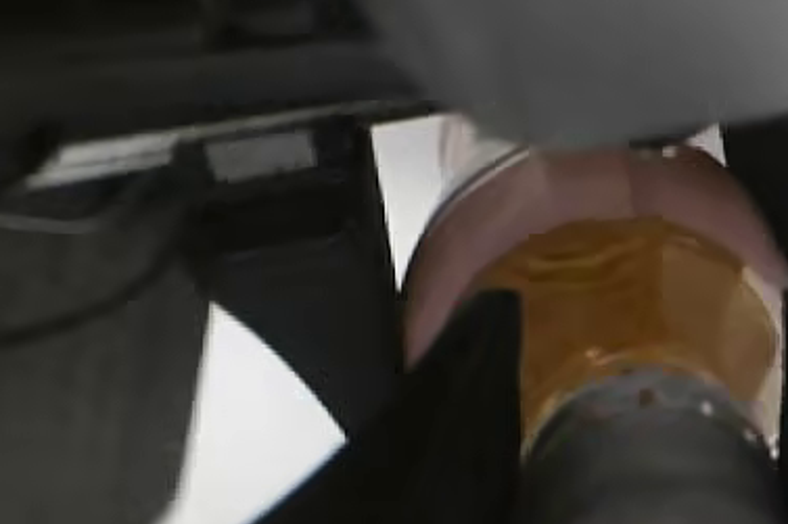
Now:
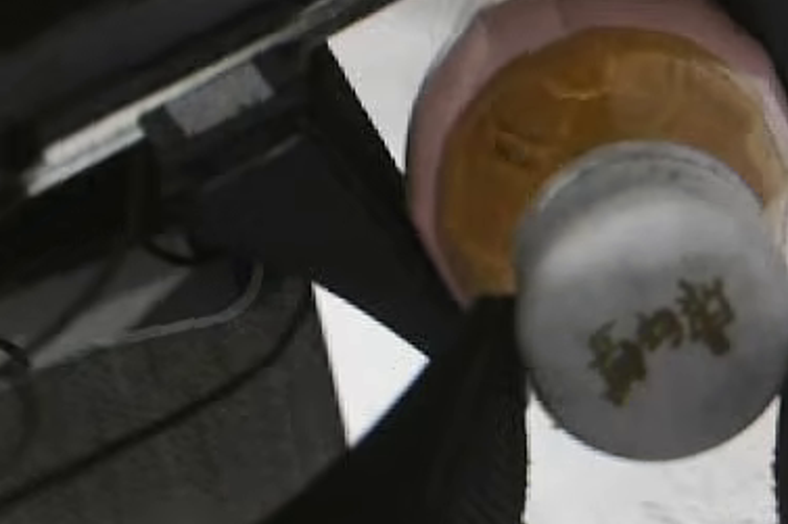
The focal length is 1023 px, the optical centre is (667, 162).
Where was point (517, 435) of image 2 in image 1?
on the gripper
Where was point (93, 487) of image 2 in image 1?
out of view
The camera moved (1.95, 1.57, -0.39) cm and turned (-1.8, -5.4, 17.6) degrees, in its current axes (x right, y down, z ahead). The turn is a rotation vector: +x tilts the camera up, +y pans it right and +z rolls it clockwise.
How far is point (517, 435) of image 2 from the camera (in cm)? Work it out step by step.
Match in image 1: it moves with the camera, so can't triangulate
Estimated depth: about 10.5 cm
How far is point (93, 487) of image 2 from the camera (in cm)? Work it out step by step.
Match in image 1: out of view, so can't triangulate
Estimated depth: about 99.9 cm
